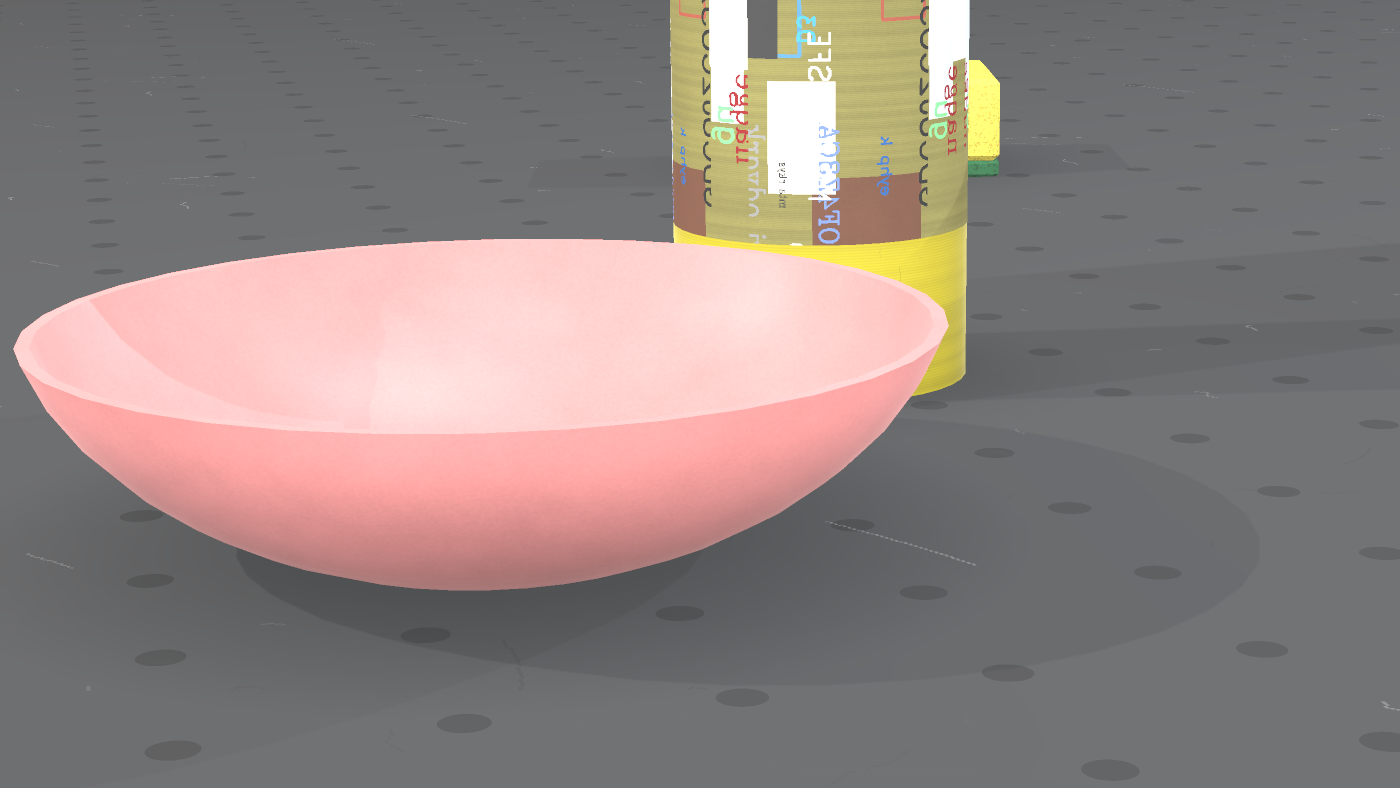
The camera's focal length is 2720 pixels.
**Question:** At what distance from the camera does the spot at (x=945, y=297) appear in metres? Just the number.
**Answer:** 0.687

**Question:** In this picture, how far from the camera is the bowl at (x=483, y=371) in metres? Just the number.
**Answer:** 0.638

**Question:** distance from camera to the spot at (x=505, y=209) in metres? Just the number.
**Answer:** 0.967

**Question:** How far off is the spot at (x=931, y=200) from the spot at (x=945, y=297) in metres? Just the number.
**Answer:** 0.026

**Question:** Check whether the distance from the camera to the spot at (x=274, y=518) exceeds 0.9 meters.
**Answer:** No.

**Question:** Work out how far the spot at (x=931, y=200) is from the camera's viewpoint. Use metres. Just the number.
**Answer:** 0.676

